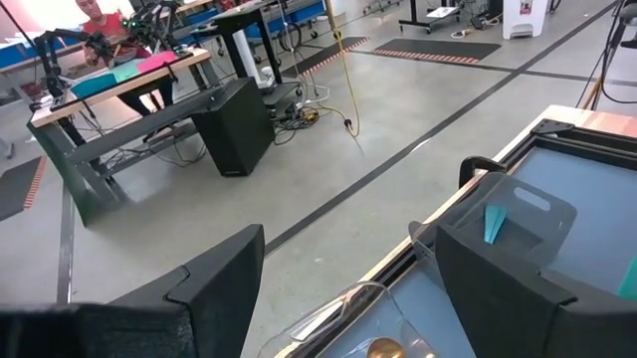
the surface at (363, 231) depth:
1.75 m
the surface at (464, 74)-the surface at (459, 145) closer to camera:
The surface at (459, 145)
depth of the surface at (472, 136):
2.21 m
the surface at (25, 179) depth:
3.49 m
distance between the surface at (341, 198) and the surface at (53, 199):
2.78 m
